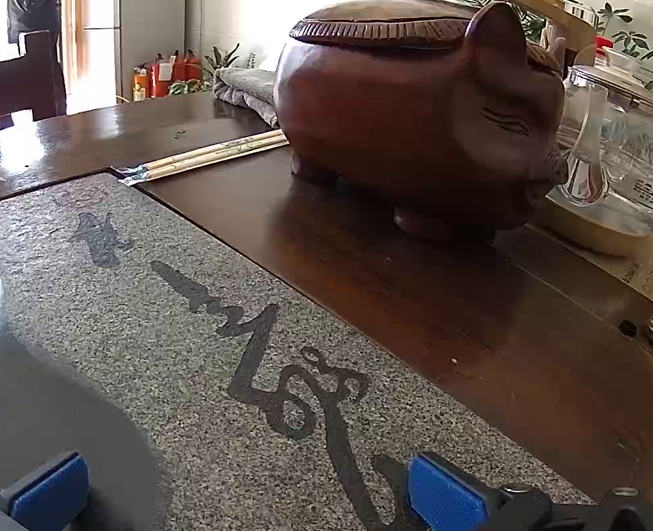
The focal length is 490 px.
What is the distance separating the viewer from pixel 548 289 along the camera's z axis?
0.29 m

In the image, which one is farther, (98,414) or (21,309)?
(21,309)

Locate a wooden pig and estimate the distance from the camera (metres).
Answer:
(418, 106), 0.267 metres

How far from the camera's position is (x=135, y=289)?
0.750 ft

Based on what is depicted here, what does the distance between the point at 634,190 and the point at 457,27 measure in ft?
0.65

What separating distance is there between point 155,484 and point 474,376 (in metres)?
0.14

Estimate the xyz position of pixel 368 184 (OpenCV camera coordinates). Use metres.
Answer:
(0.029, -0.054, 0.330)

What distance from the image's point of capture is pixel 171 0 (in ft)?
9.69

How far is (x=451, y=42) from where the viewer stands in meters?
0.25

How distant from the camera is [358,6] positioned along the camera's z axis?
290 millimetres

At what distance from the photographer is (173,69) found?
3.01 meters

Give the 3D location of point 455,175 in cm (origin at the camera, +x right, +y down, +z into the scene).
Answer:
(7.5, -5.3, 27.7)

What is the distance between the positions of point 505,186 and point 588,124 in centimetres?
10.9

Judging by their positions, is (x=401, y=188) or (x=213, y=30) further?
(x=213, y=30)

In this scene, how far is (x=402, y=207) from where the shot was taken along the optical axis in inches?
12.67

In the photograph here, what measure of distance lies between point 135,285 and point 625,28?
1.99 meters

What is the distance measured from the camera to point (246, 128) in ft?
1.62

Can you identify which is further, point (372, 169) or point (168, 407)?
point (372, 169)
